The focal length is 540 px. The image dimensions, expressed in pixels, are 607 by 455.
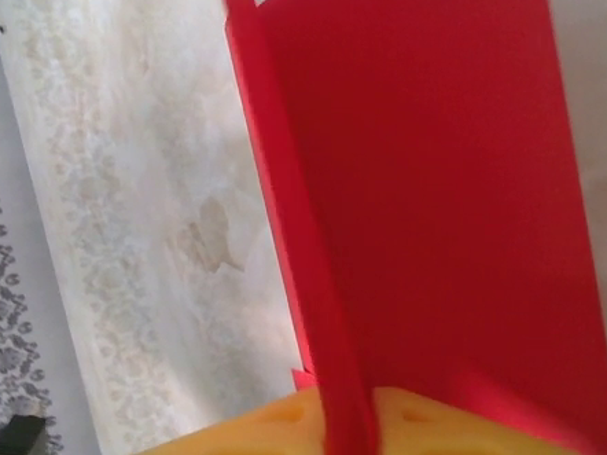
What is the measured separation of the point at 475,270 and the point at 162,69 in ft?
0.503

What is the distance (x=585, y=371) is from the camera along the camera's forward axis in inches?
3.17

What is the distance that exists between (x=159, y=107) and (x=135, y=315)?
16.0 centimetres

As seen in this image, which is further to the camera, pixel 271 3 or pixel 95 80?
pixel 95 80

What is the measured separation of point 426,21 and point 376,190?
0.116 feet

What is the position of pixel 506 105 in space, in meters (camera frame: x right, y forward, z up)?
(0.032, 0.081, 0.019)

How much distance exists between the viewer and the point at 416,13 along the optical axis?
0.302ft

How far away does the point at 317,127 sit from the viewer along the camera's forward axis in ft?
0.407

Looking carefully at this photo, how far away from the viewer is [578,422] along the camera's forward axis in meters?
0.083

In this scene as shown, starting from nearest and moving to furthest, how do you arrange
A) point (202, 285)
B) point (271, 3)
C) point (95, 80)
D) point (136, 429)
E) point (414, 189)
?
point (414, 189), point (271, 3), point (202, 285), point (95, 80), point (136, 429)

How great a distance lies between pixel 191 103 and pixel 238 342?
0.087 m

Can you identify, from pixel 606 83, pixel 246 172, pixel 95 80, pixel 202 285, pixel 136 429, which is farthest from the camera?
pixel 136 429

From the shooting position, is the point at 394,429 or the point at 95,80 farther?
the point at 95,80

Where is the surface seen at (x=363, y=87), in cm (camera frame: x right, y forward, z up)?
(1.2, 10.8, 2.8)

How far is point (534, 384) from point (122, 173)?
241mm

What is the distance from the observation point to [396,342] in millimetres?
117

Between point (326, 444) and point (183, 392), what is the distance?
0.729ft

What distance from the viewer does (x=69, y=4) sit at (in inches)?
11.82

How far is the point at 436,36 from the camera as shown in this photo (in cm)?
9.0

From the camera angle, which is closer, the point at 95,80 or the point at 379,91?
the point at 379,91

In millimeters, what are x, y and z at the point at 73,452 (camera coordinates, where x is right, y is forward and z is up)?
(-279, 693, -275)

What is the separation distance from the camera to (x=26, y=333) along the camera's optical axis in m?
0.670

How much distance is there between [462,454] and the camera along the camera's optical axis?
0.228ft
